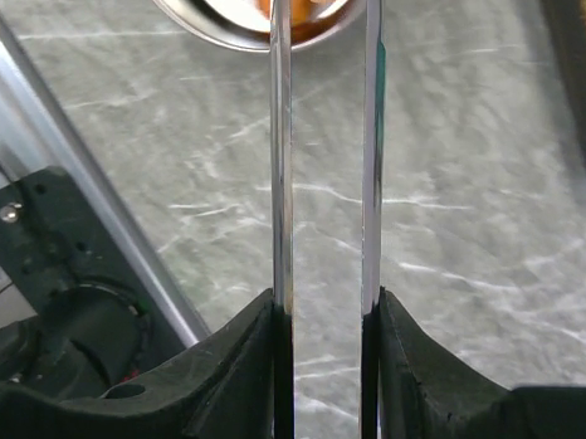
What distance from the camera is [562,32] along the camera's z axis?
0.789 feet

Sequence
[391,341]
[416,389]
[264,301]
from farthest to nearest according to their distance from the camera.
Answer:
[264,301], [391,341], [416,389]

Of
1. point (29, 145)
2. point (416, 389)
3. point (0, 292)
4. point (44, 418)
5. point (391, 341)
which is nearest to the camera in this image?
point (44, 418)

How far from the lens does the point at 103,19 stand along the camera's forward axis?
0.28 meters

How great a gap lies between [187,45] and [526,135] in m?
0.20

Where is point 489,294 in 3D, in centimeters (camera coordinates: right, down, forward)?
(13.3, 5.1, 31.9)

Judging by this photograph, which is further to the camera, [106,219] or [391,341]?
[106,219]

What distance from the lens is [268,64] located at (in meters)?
0.28

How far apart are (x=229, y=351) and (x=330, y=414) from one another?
0.977 ft

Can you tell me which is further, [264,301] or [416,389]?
[264,301]

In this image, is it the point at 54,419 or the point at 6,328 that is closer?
the point at 54,419

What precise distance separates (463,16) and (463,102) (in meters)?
0.04

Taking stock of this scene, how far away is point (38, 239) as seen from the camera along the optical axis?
32.0 centimetres

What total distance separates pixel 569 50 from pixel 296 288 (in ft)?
0.69

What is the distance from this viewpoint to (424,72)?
0.27m

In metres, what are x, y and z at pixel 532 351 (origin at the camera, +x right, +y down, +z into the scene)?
(0.171, 0.094, 0.333)

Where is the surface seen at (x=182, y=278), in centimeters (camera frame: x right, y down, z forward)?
(-7.1, 3.9, 33.0)

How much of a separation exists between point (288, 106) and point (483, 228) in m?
0.14

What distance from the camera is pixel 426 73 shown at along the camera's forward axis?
273 millimetres

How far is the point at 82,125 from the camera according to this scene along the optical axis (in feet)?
0.98

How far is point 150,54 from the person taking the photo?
0.28m

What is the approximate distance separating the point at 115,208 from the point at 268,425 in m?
0.23

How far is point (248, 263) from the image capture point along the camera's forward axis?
32.3 centimetres
